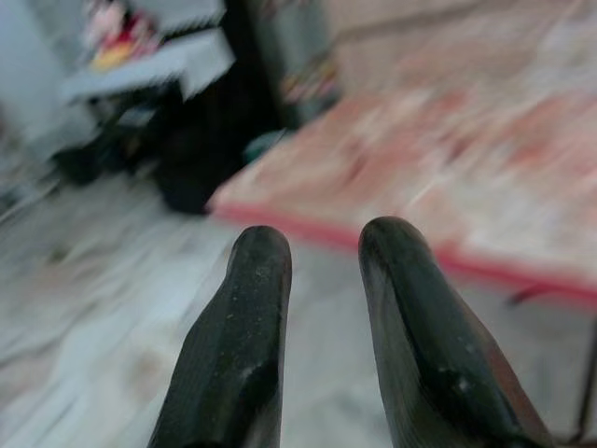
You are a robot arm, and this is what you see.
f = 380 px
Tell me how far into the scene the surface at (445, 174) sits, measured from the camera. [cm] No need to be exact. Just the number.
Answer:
31
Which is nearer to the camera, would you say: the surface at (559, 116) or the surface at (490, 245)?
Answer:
surface at (490, 245)
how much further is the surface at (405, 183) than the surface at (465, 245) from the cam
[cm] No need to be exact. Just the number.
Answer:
8
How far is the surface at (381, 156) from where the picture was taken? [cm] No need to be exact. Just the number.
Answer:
37
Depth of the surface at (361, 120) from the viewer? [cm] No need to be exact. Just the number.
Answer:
48
